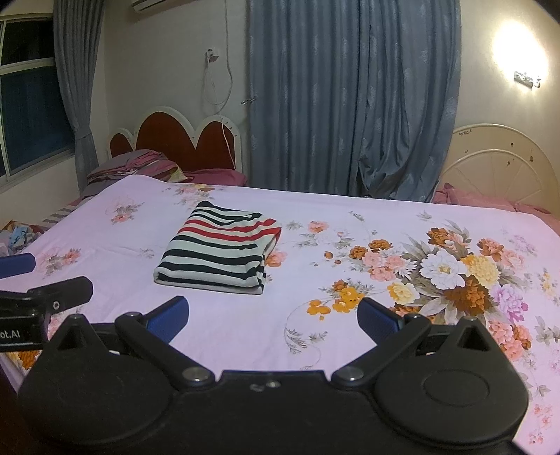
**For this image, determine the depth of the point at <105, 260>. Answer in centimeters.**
The camera is 52.4 cm from the point at <105, 260>.

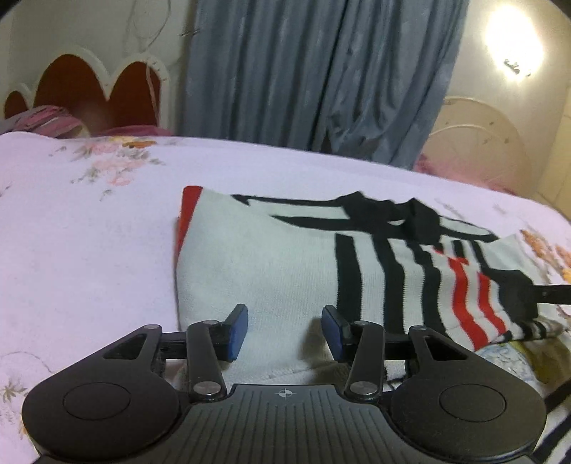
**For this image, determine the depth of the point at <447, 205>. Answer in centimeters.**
The camera is 38.4 cm from the point at <447, 205>.

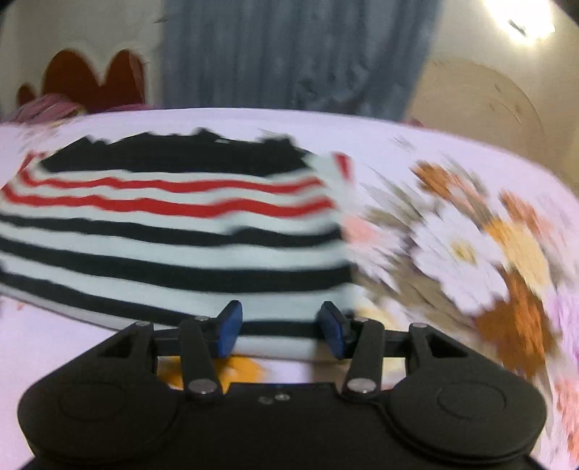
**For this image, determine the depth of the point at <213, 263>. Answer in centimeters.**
The camera is 16.9 cm from the point at <213, 263>.

